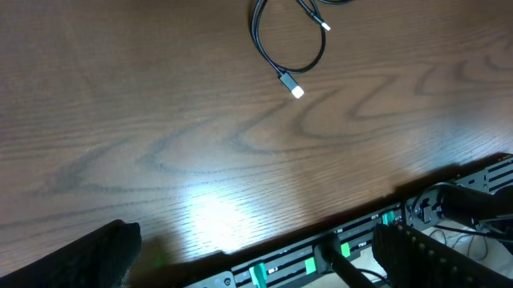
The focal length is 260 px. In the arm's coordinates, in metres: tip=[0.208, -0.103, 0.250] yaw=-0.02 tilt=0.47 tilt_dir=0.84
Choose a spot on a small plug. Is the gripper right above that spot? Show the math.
Small plug: pixel (287, 80)
Spot straight below the gripper: (194, 149)
Offset right in the picture ≈ 0.127 m
Offset up in the picture ≈ 0.095 m
Picture right, in the arm's axes = (cos(yaw), sin(yaw)) = (cos(-0.02), sin(-0.02)) = (1.000, -0.020)
Picture up, in the arm's axes = (-sin(yaw), cos(yaw)) = (0.020, 1.000)
Move = offset right × picture right + offset up × picture up = 0.127 × (1.000, -0.020) + 0.095 × (0.020, 1.000) = (0.129, 0.092) m
New position = tip + move = (0.208, -0.103) + (0.129, 0.092) = (0.337, -0.011) m
Distance to move = √(0.129² + 0.092²) = 0.158 m
Lined up (within 0.02 m)? 0.158 ≥ 0.02, so no
